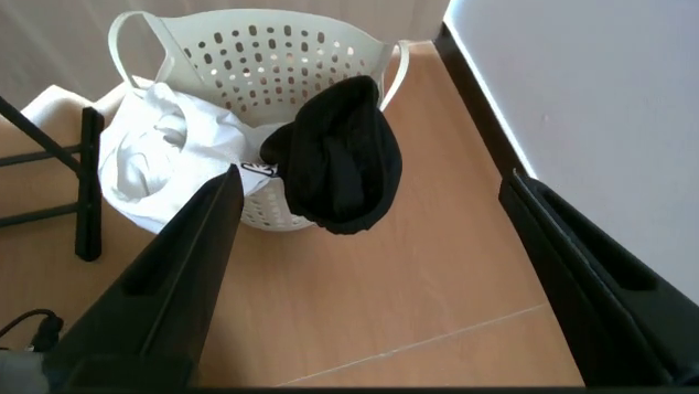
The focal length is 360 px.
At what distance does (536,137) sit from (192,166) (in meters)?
0.72

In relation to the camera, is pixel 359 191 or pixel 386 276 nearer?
pixel 359 191

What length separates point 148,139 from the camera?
0.50m

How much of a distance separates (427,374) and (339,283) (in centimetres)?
25.5

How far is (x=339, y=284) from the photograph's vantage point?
778mm

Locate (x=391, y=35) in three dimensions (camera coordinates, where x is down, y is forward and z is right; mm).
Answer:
(-470, 1042, 125)

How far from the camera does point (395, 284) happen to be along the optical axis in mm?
788

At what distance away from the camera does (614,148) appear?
24.84 inches

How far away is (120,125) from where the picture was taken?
50.7cm

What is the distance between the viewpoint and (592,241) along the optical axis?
150mm

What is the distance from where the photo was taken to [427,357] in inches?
28.72

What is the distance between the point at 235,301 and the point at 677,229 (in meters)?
0.80

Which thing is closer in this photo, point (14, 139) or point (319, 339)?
point (319, 339)

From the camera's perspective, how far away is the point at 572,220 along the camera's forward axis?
16.1 cm

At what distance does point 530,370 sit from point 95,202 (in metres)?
1.02

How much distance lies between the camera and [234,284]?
76.0 cm

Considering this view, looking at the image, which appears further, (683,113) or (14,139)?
(14,139)

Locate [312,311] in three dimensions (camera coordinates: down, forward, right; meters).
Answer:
(0.241, 0.748, -0.077)

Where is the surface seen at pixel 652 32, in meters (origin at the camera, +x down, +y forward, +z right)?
(-0.247, 0.532, 0.454)

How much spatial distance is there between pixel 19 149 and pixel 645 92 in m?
1.32

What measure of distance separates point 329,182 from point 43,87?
894 mm

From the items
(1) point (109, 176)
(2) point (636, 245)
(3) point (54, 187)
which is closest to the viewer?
(1) point (109, 176)

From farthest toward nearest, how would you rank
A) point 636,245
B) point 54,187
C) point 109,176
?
point 54,187 → point 636,245 → point 109,176
